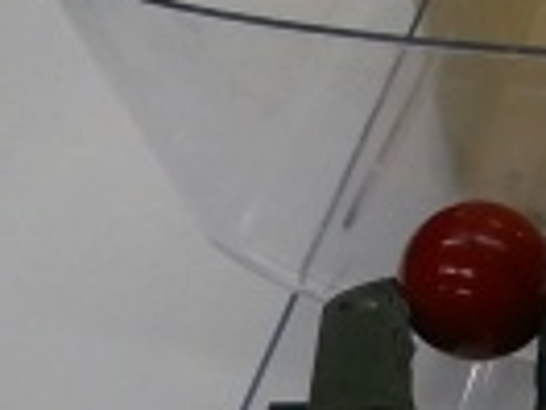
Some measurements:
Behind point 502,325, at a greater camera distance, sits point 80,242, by 22.9 cm.
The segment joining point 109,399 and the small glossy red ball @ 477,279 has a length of 19.4 cm.
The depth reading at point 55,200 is 34.6 cm.
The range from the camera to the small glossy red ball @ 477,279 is 9.5 cm.
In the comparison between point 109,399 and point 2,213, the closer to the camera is point 109,399.
